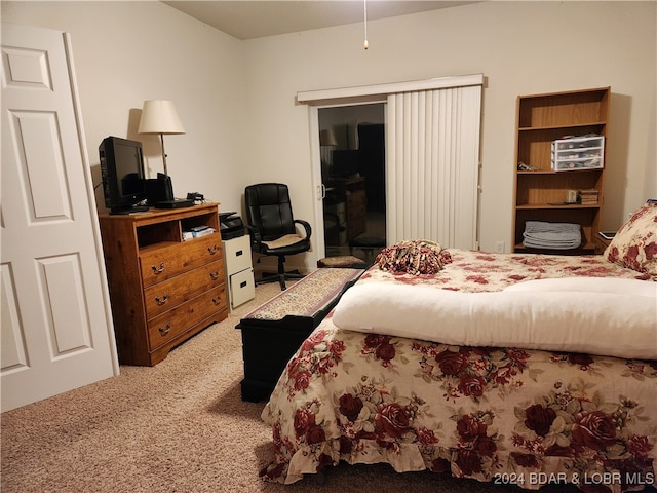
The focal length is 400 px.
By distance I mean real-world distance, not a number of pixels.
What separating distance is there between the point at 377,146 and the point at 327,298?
248 centimetres

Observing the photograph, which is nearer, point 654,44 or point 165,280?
point 165,280

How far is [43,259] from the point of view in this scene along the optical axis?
2.17 metres

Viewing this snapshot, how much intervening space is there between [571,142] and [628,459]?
2787 mm

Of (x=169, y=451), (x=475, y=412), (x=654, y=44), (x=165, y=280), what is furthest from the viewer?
(x=654, y=44)

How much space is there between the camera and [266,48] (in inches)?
170

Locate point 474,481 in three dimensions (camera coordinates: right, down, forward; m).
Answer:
(0.54, 0.87, 1.50)

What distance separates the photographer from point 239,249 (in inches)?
144

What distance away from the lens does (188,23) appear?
3598 mm

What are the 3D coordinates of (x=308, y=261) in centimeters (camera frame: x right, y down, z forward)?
(-23, 17, 465)

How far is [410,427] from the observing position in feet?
4.57

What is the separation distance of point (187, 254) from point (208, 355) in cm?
73

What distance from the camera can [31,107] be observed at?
206cm

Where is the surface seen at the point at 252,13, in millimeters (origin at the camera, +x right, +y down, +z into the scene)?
(-689, -2095, 3635)

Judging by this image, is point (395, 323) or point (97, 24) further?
point (97, 24)

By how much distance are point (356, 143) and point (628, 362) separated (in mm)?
3493

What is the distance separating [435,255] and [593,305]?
1.17m

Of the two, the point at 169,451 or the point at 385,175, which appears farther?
the point at 385,175

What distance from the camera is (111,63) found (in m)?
2.90

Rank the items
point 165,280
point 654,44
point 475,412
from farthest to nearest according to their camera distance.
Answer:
1. point 654,44
2. point 165,280
3. point 475,412

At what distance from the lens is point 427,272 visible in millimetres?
2250

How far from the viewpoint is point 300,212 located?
180 inches

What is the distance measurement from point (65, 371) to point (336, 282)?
1.64m
